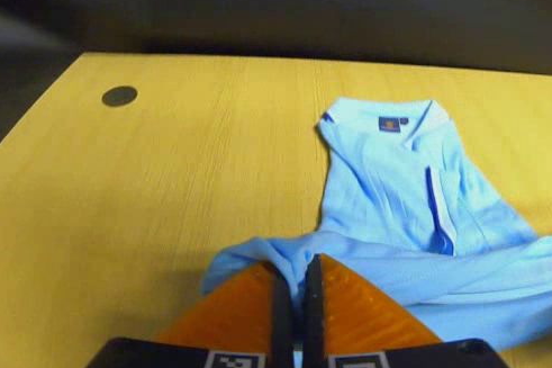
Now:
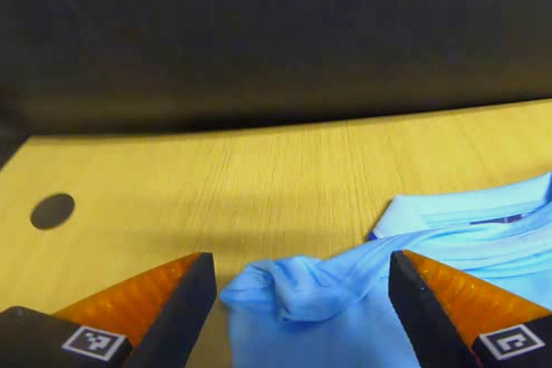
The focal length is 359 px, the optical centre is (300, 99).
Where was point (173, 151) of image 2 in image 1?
[205, 61]
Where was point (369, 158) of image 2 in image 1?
[324, 75]
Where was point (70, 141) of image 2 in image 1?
[125, 52]
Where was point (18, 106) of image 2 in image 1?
[88, 25]
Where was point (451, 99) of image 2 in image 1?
[377, 51]
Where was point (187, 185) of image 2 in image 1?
[217, 78]
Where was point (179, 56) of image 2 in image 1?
[228, 3]
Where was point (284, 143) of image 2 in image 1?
[275, 63]
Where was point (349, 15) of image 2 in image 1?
out of view
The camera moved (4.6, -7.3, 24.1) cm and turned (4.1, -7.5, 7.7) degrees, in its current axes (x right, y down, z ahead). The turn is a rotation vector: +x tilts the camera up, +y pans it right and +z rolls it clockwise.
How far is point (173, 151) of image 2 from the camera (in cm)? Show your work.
Match in image 1: (205, 61)
Lens distortion: too large to triangulate
Depth ≈ 35.3 cm
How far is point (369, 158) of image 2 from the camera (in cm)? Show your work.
Match in image 1: (324, 75)
Lens distortion: too large to triangulate
Depth ≈ 31.8 cm
